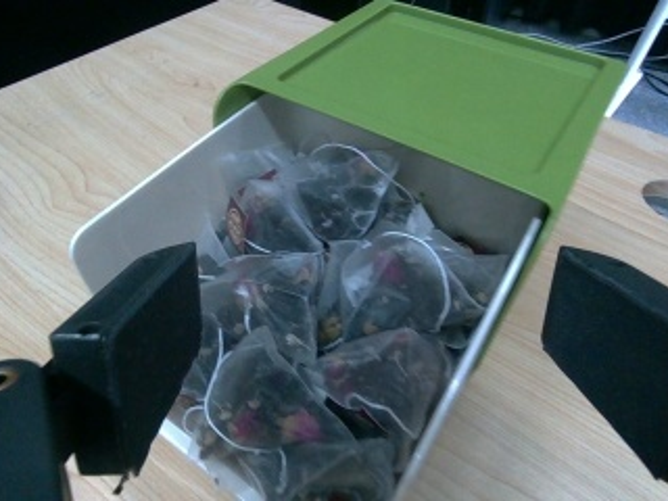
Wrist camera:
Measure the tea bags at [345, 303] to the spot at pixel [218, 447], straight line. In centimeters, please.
About 6.6 cm apart.
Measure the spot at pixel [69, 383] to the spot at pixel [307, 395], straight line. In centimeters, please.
About 9.1 cm apart.
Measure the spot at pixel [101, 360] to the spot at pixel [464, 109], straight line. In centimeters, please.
About 17.1 cm apart.
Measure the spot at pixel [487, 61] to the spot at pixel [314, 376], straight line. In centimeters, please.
About 17.1 cm apart.
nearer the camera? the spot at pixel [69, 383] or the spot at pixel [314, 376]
Pretty sure it's the spot at pixel [69, 383].
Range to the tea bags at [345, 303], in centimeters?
The camera is 16.4 cm from the tea bags at [345, 303].
